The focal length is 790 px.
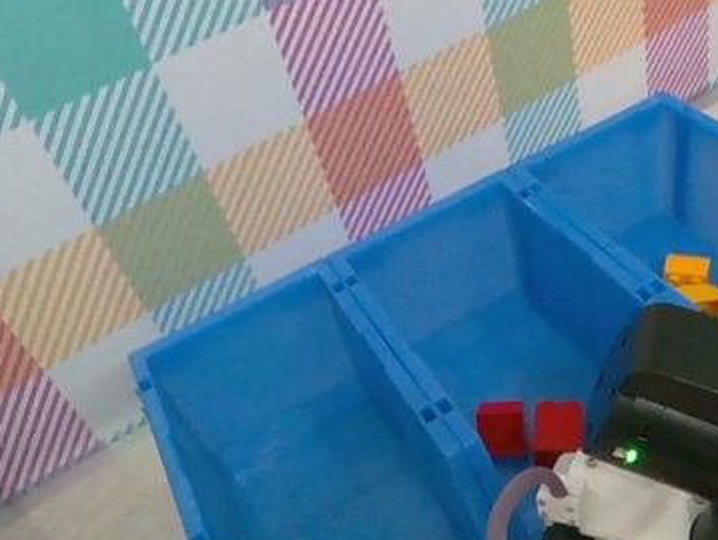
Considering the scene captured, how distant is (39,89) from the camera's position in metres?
0.522

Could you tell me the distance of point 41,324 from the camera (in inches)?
23.46

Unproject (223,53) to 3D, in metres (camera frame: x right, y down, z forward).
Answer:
(-0.093, -0.151, 0.567)

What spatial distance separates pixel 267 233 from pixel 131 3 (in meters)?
0.204

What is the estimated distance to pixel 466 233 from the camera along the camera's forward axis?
0.592m

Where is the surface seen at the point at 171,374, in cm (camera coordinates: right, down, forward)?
(-12.9, 7.3, 55.6)

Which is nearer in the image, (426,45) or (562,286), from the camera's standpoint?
(562,286)

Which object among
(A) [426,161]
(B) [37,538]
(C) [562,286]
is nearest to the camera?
(C) [562,286]

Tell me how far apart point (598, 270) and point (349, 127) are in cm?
24.6

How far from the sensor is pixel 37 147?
538 mm

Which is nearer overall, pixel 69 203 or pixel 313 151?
pixel 69 203

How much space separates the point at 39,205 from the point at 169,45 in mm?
140

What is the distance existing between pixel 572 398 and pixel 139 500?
0.331m

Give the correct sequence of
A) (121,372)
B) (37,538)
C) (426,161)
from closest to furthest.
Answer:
1. (37,538)
2. (121,372)
3. (426,161)

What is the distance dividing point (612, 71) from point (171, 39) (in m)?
0.426

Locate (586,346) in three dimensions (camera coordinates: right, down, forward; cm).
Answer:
(16.8, 5.6, 56.6)

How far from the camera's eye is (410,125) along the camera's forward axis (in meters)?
0.670

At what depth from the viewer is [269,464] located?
0.586 m

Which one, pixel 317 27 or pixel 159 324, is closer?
pixel 317 27

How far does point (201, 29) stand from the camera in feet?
1.812

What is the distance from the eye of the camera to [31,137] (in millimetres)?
533

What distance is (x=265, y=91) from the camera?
596mm

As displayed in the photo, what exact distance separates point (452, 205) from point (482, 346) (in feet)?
0.382
